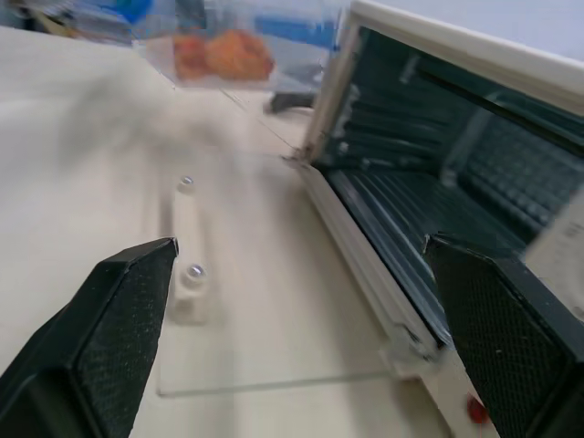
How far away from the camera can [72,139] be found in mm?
354

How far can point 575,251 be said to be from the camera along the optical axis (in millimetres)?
148

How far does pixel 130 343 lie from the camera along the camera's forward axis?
71 mm

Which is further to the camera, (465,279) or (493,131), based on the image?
(493,131)

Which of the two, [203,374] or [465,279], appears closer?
[465,279]

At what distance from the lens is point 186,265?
219 millimetres

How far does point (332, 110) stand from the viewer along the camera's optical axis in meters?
0.359

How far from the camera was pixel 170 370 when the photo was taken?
0.190 meters

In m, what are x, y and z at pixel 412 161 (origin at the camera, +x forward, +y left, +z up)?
(0.438, -0.153, 0.068)

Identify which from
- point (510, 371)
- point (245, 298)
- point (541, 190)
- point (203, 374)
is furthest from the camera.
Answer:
point (541, 190)

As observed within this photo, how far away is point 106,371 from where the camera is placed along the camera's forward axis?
0.202ft

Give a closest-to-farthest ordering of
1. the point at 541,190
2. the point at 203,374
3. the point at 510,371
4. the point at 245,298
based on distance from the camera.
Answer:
the point at 510,371 < the point at 203,374 < the point at 245,298 < the point at 541,190

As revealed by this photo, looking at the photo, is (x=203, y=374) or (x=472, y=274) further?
(x=203, y=374)

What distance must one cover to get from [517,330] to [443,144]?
0.424 metres

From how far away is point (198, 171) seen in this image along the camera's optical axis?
371 millimetres

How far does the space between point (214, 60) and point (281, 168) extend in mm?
152

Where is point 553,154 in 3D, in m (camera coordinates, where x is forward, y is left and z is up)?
(0.368, -0.275, 0.065)

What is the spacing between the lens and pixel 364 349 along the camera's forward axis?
0.238 metres

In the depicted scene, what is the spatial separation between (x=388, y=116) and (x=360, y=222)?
0.443ft

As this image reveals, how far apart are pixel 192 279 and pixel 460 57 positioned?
0.209 metres

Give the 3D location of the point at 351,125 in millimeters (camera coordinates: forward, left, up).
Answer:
(375, -67, 96)

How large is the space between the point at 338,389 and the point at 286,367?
3.2 cm

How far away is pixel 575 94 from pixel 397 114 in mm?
234
